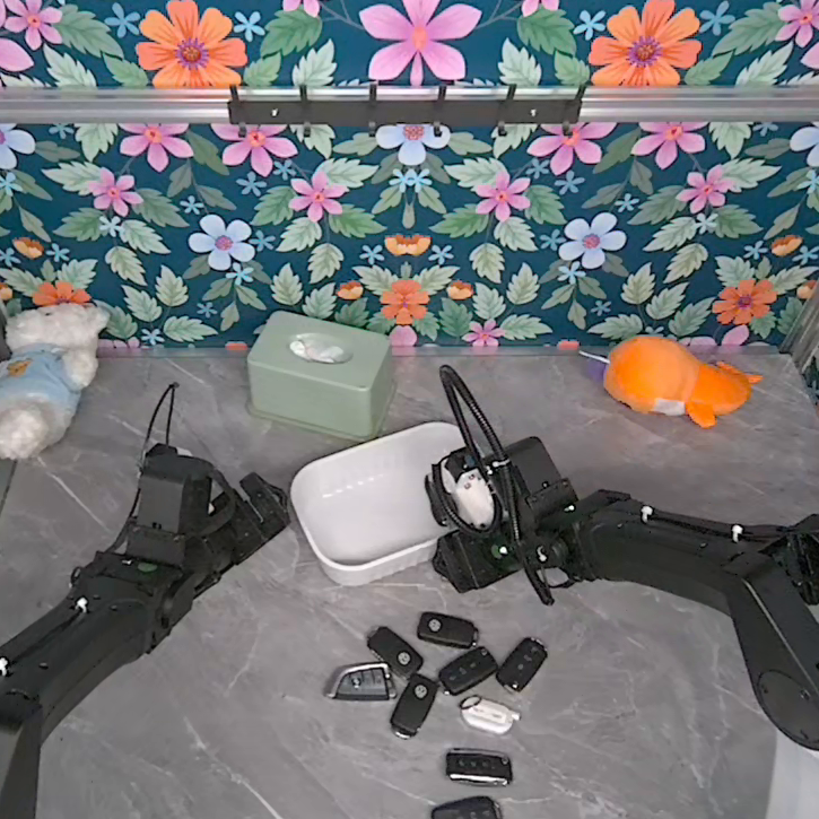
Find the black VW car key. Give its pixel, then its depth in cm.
(412, 706), 89.0 cm
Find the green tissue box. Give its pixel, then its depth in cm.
(307, 374), 107.8 cm
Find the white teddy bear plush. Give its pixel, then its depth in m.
(25, 408), 0.976 m
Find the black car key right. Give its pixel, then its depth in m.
(520, 668), 0.906 m
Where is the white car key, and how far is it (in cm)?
(482, 712), 87.6 cm
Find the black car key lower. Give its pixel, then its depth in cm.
(482, 767), 83.6 cm
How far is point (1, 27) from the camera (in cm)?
89.0
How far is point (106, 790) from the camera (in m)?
0.84
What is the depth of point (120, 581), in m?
0.65
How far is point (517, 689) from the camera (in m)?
0.90
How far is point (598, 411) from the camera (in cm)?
115.3
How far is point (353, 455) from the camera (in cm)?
103.6
